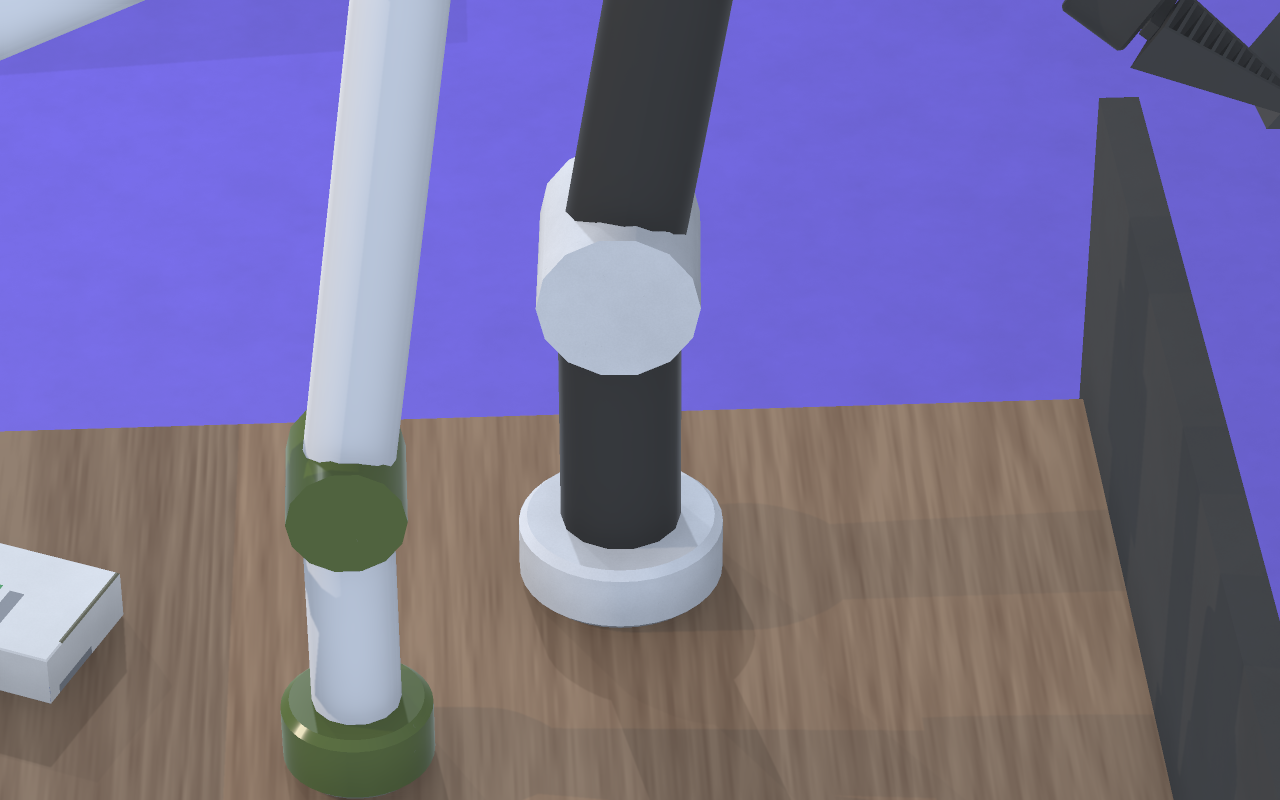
> What's the spatial distance between the surface at (669, 392) and the surface at (700, 397), in m?
1.46 m
> Which of the two, the surface at (343, 212) or the surface at (54, 404), is further from the camera?
The surface at (54, 404)
> Estimate the distance from the camera to the surface at (669, 392). [m]
2.13 m
> How far away from the viewer does the surface at (700, 397) sit, in m?
3.59 m
> The surface at (116, 258) or the surface at (1123, 405), which one's closer?
The surface at (1123, 405)
> How far apart are the surface at (116, 258) and the surface at (583, 576) in real space, point to point, in m?
1.66 m
> Distance of the surface at (583, 576) from camera < 4 m? Yes or no?
Yes
